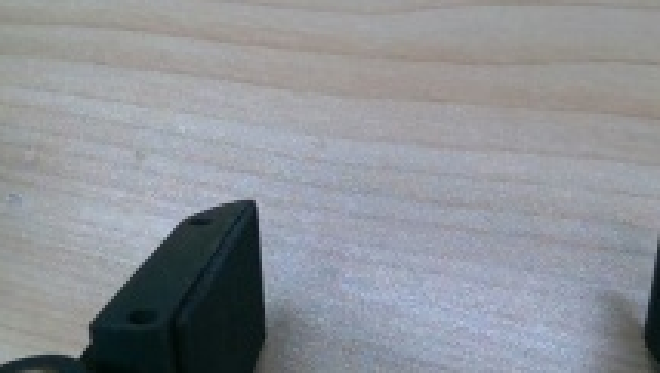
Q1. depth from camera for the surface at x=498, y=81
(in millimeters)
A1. 132

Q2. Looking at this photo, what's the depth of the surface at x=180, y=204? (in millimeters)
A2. 122

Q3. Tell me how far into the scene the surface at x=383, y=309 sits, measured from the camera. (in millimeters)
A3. 108

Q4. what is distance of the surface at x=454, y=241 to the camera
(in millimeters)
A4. 114

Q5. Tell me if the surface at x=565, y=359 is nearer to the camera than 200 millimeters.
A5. yes

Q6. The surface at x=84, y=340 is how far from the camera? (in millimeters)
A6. 110

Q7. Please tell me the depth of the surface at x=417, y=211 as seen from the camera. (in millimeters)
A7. 117

